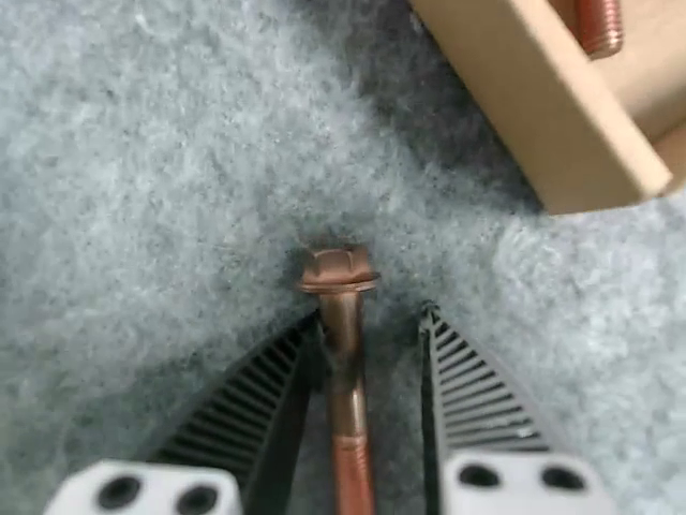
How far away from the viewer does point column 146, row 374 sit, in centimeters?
12.1

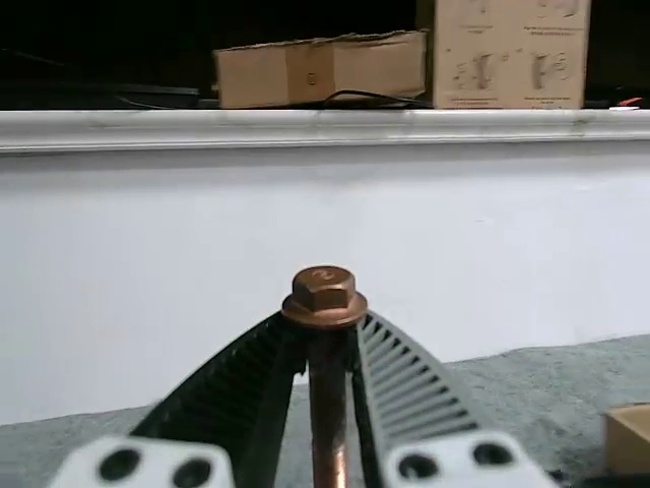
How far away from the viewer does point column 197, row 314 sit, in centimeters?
42.1

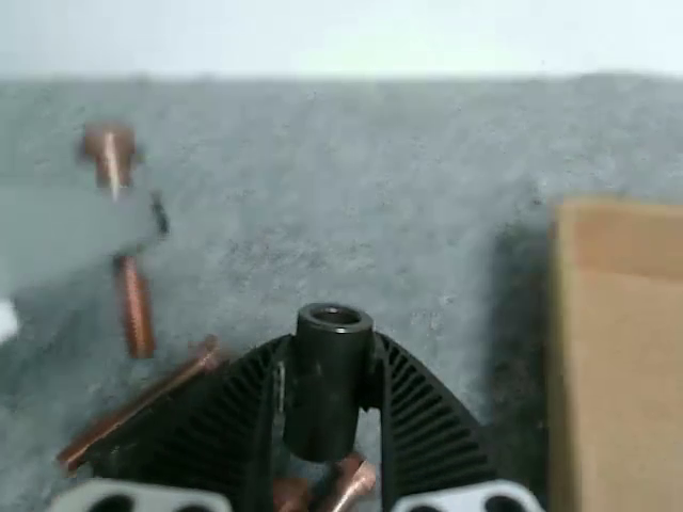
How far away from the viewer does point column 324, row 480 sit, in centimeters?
17.6

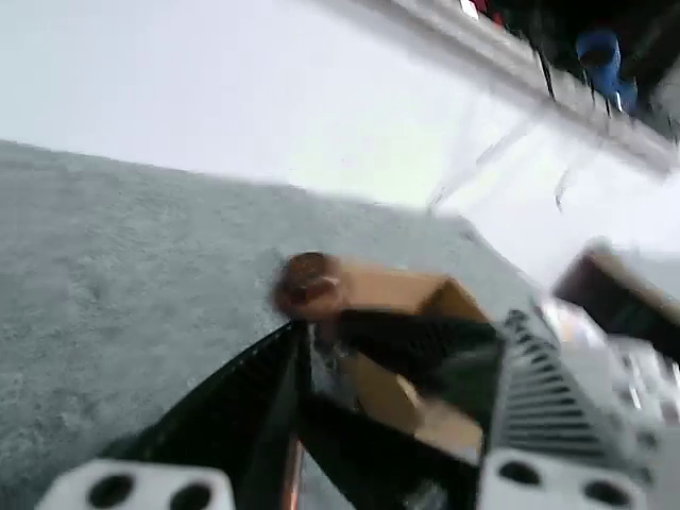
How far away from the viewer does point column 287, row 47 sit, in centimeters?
46.3

